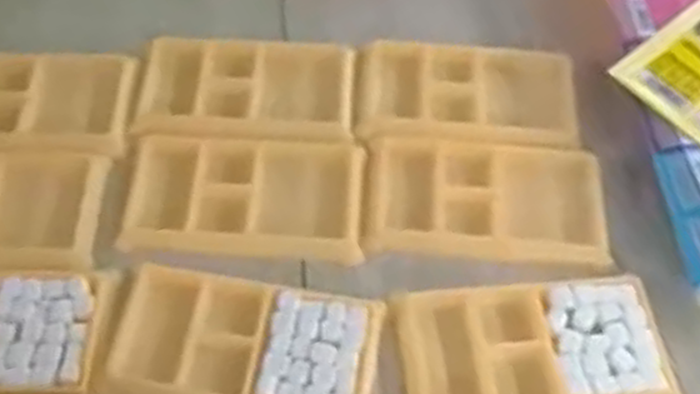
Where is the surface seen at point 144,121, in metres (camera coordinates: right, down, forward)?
(-0.123, -0.045, 0.523)

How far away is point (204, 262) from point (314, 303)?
70 mm

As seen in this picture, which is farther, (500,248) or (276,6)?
(276,6)

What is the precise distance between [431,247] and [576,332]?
0.287 feet

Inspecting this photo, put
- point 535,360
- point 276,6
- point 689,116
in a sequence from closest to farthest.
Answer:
1. point 535,360
2. point 689,116
3. point 276,6

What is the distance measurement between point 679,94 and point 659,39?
0.131ft

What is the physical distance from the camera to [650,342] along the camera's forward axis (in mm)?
457

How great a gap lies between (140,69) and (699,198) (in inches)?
13.16

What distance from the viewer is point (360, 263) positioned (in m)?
0.492

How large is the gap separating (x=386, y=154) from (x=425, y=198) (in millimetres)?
38

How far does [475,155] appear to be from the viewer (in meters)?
0.524

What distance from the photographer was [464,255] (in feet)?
1.607

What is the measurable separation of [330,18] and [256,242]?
0.772 ft

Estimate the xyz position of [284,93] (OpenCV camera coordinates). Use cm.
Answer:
(-4.1, -6.5, 54.8)

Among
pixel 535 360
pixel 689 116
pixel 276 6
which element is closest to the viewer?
pixel 535 360

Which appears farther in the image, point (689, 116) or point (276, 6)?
point (276, 6)

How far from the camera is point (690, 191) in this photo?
484 mm

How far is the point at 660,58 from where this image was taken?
20.50 inches

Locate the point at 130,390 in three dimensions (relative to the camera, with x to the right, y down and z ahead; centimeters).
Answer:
(-10.6, 9.4, 42.8)

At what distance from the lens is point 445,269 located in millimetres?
490

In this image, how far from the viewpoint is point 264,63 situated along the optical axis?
0.547m

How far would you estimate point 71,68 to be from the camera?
0.528m
